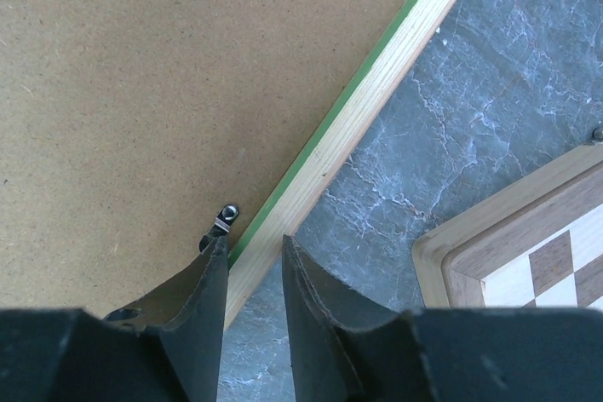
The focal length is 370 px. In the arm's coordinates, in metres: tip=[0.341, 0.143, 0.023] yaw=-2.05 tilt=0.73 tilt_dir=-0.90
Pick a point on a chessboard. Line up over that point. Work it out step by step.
Chessboard: at (524, 252)
Going straight down, the gripper lands at: (255, 242)
Gap right in the image ≈ 0.150 m
Gap up in the image ≈ -0.022 m
Image right, in the arm's axes = (cos(yaw), sin(yaw)) = (cos(-2.05), sin(-2.05)) = (-0.461, -0.887)
Image up, in the arm's axes = (-sin(yaw), cos(yaw)) = (0.887, -0.461)
Move = gap right * image right + gap up * image up = 0.150 * (-0.461, -0.887) + (-0.022) * (0.887, -0.461) = (-0.089, -0.123) m
Goal = tip + move = (0.341, 0.143) + (-0.089, -0.123) = (0.252, 0.020) m
Length of the move = sqrt((-0.089)^2 + (-0.123)^2) = 0.152 m
Lined up to begin with (within 0.02 m)? 0.152 >= 0.02, so no
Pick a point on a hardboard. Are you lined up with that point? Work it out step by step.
Hardboard: at (110, 113)
Going straight down, the gripper lands at: (255, 242)
Gap right in the image ≈ -0.051 m
Gap up in the image ≈ 0.051 m
Image right, in the arm's axes = (cos(yaw), sin(yaw)) = (cos(-2.05), sin(-2.05)) = (-0.461, -0.887)
Image up, in the arm's axes = (-sin(yaw), cos(yaw)) = (0.887, -0.461)
Move = gap right * image right + gap up * image up = -0.051 * (-0.461, -0.887) + 0.051 * (0.887, -0.461) = (0.069, 0.022) m
Goal = tip + move = (0.341, 0.143) + (0.069, 0.022) = (0.410, 0.165) m
Length of the move = sqrt(0.069^2 + 0.022^2) = 0.072 m
Lined up (within 0.02 m)? 0.072 >= 0.02, so no
